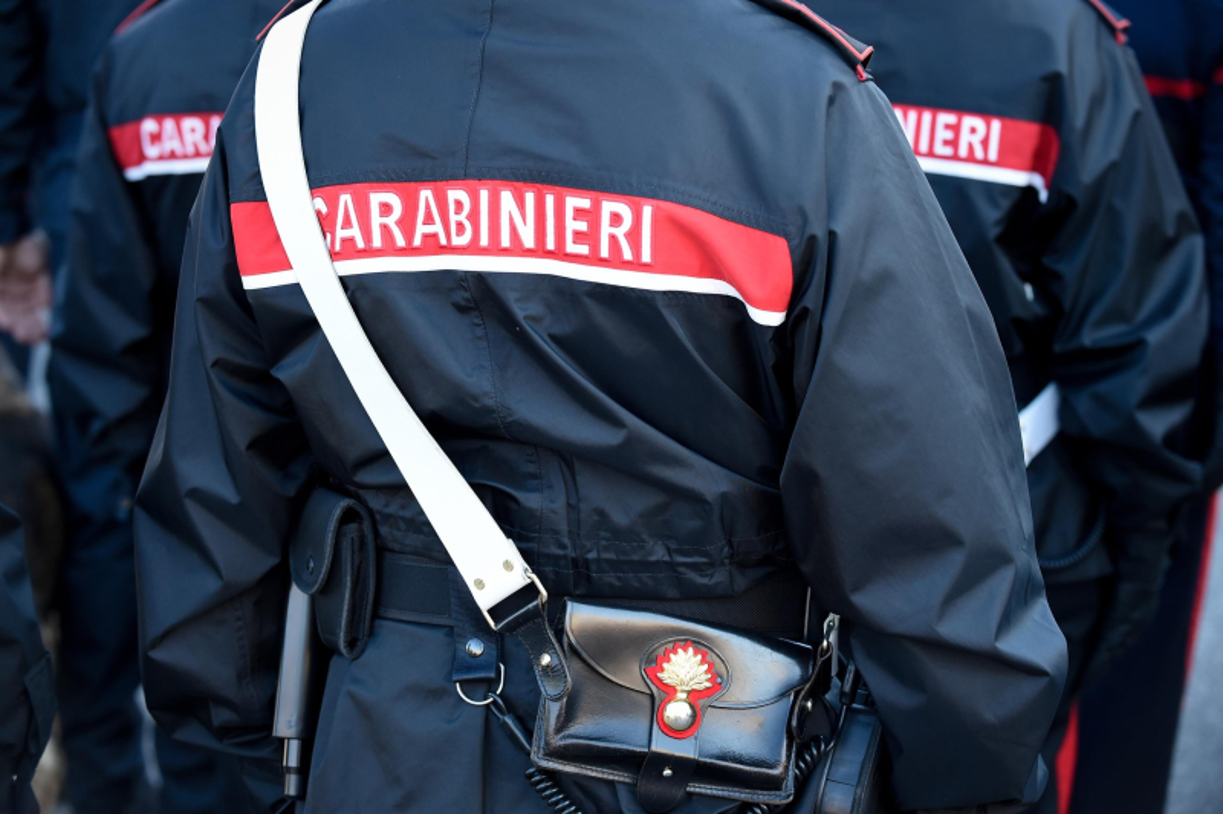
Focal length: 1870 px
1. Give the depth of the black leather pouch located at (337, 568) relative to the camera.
Its depth is about 55.6 in.
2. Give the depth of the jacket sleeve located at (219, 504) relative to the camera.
Its depth is about 57.0 in.
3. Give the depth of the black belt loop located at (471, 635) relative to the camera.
Its depth is about 53.9 in.
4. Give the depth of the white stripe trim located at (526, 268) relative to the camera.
Its depth is about 51.8 in.
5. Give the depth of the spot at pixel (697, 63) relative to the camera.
Its depth is about 50.3 in.
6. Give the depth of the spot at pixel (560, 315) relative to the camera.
Its depth is about 51.9 in.
